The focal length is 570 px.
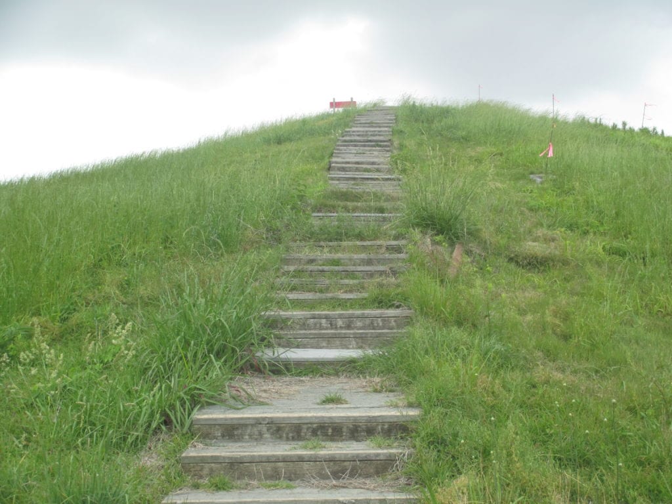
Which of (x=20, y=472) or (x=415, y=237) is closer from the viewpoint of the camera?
(x=20, y=472)

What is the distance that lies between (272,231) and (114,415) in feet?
14.1

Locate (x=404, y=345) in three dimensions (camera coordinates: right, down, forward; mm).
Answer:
(593, 809, 4969)

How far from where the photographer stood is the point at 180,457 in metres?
3.75

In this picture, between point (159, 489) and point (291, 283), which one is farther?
point (291, 283)

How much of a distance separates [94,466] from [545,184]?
826 cm

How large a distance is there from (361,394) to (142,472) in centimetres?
174

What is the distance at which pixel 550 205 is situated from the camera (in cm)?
855

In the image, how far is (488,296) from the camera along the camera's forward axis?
19.0 feet

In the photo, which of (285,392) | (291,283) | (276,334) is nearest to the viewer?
(285,392)

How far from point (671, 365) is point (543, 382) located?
1.07m

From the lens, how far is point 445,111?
52.4 feet

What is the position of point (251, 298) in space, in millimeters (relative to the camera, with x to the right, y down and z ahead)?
(-776, 432, 5285)

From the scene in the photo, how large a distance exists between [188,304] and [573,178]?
7145mm

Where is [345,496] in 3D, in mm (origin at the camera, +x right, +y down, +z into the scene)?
(57, 1465, 3443)

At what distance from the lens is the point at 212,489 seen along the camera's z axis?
358 centimetres

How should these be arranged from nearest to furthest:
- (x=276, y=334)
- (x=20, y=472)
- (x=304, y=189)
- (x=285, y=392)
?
(x=20, y=472)
(x=285, y=392)
(x=276, y=334)
(x=304, y=189)

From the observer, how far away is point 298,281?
260 inches

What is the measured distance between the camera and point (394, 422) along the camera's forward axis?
4.01 metres

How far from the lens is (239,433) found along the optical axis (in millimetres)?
4105

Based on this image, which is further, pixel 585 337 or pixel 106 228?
pixel 106 228

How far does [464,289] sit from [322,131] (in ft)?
31.7

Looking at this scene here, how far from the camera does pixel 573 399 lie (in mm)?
3877
